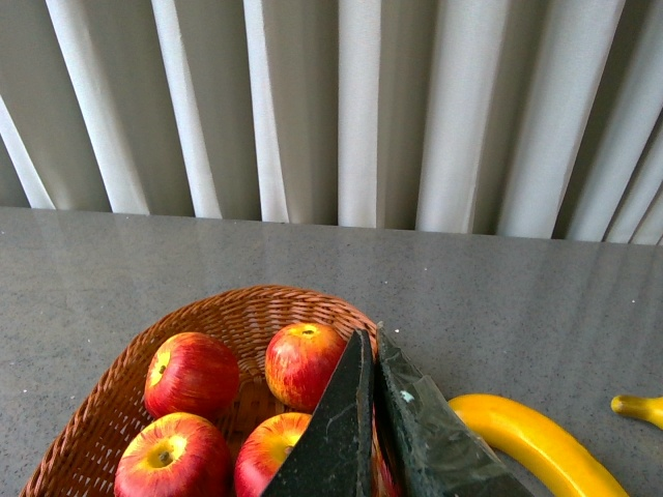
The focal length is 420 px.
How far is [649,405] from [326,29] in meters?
0.570

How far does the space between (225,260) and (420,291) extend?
0.283m

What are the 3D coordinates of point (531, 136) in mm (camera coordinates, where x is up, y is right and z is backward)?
(169, 288, -588)

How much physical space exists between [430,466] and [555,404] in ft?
1.294

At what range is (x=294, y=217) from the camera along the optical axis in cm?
69.4

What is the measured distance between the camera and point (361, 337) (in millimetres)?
95

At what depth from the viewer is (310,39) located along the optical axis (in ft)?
1.848

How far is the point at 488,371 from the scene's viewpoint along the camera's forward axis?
1.378ft

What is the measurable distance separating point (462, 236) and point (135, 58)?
0.573m

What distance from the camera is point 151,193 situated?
0.729m

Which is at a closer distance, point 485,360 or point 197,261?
point 485,360

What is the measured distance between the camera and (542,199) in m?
0.622

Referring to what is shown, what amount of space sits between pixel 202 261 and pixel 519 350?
43.6 cm

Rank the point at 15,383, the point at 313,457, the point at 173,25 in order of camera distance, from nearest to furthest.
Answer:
the point at 313,457 → the point at 15,383 → the point at 173,25

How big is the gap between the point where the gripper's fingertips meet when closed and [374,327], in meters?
0.264

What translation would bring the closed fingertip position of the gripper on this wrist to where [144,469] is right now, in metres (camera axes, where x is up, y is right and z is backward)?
(-0.109, -0.122, -0.146)

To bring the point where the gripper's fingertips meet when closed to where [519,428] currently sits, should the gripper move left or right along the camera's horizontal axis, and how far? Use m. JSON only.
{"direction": "right", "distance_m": 0.141}

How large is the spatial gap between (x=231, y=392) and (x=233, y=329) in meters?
0.095

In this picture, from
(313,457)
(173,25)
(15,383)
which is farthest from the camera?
(173,25)

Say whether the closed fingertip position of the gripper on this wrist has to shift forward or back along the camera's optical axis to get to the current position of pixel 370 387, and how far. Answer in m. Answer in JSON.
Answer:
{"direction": "back", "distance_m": 0.024}

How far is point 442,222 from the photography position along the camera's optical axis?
2.194 feet

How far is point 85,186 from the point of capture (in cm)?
75.4

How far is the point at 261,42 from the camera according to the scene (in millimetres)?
531

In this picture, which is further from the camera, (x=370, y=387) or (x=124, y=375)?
(x=124, y=375)

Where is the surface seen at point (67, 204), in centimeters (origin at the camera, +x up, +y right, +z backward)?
(9.2, -48.6, -75.7)

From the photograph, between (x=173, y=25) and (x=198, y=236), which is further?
(x=198, y=236)

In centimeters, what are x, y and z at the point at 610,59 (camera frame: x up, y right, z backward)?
(25.6, 36.8, -53.8)
